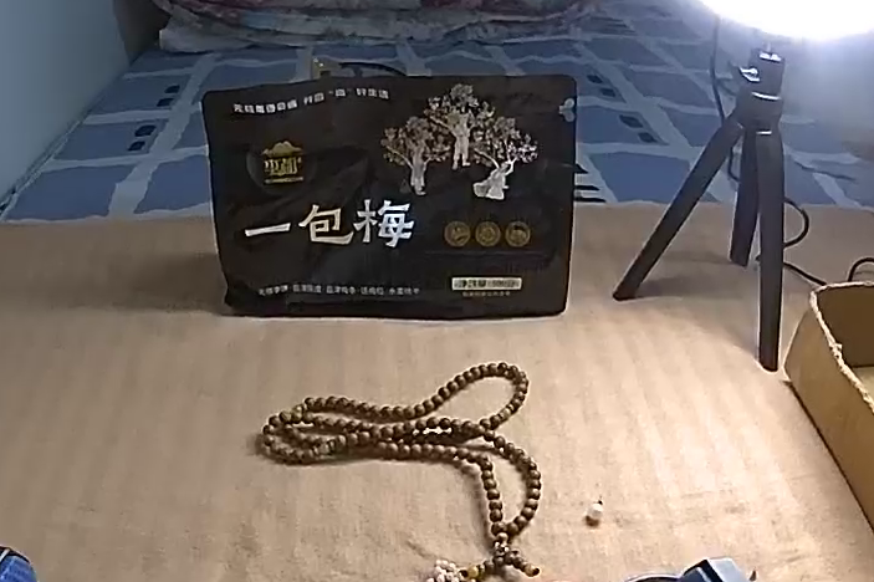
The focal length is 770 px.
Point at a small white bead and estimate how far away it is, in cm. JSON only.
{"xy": [591, 515], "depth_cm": 36.3}
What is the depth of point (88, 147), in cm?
83.9
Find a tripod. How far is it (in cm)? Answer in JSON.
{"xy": [761, 112], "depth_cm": 42.2}
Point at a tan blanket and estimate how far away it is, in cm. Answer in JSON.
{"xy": [122, 503], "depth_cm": 38.2}
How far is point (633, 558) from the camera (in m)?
0.342
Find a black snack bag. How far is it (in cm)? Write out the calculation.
Location: (395, 198)
Opposite edges: (210, 197), (573, 197)
Apparent size = 573 - 210 = 363 px
Real size ≈ 23.5 cm
Distance from the camera = focal length · real size / apparent size = 770 · 23.5 / 363 = 49.8 cm
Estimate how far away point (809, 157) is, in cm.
77.3
